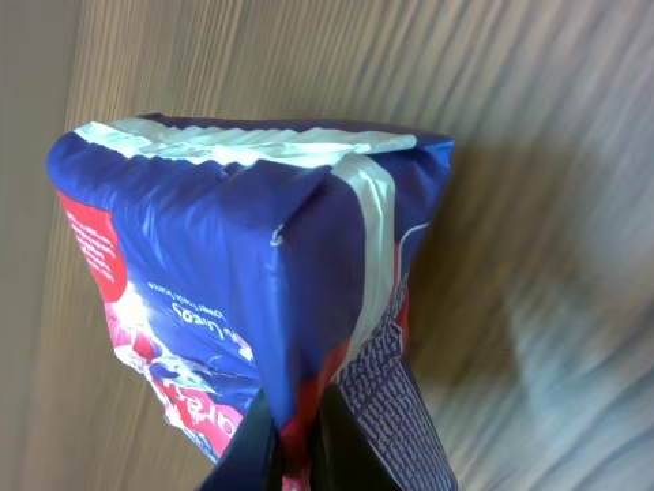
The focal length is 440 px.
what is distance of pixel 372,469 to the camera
5.9 cm.

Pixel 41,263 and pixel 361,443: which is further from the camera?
Pixel 41,263.

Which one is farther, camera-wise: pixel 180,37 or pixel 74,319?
Pixel 74,319.

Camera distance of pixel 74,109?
32.0 cm.

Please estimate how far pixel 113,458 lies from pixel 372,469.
35.3 cm.

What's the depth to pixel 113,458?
33.5 cm.

